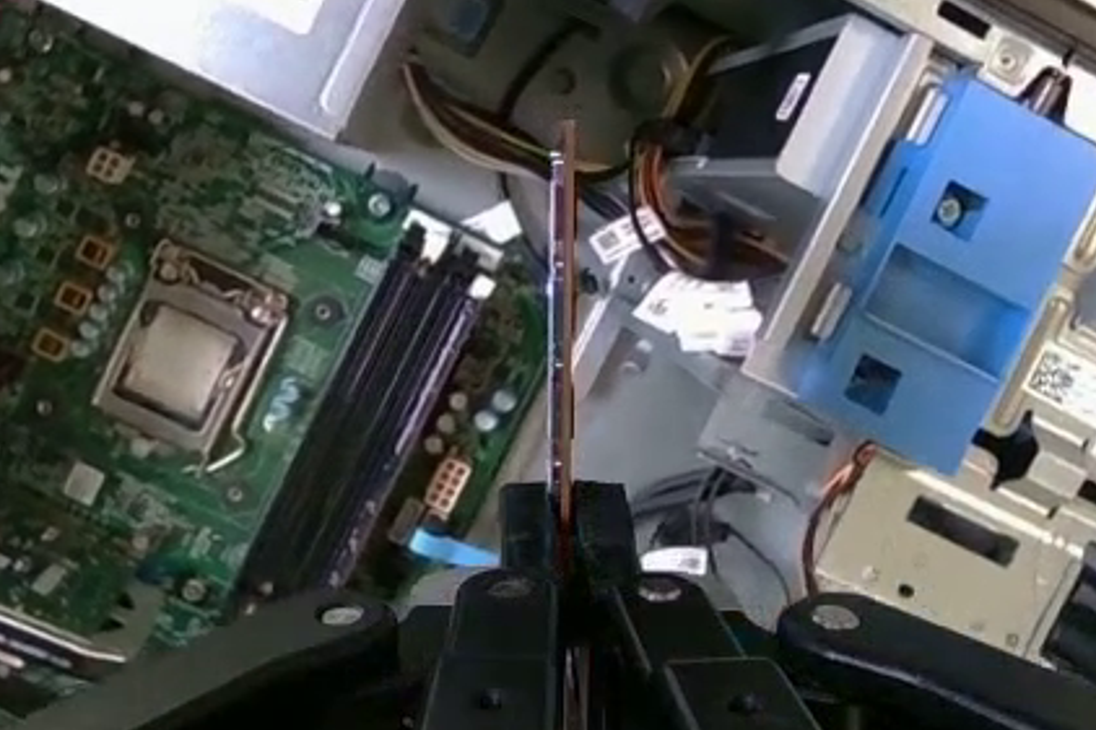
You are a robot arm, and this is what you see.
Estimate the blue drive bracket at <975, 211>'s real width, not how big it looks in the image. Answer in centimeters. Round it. It's about 4 centimeters across.
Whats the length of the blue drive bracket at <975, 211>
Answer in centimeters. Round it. Roughly 8 centimeters at its longest.
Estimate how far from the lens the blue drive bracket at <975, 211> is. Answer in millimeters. It's roughly 229 millimeters from the lens.
